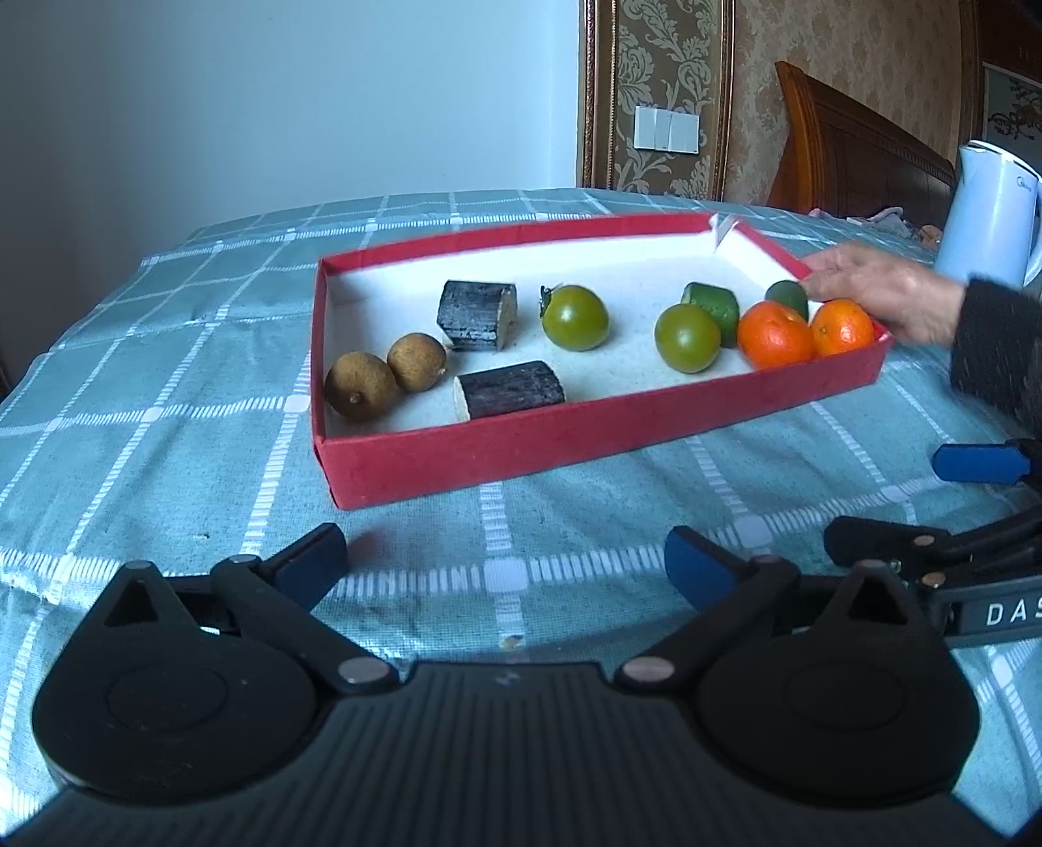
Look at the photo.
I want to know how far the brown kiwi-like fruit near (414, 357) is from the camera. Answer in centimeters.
20.2 cm
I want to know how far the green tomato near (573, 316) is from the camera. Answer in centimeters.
22.7 cm
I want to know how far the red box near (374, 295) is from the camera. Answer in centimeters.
29.2 cm
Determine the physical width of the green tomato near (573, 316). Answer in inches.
1.3 in
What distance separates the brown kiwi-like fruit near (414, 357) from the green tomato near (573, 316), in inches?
3.1 in
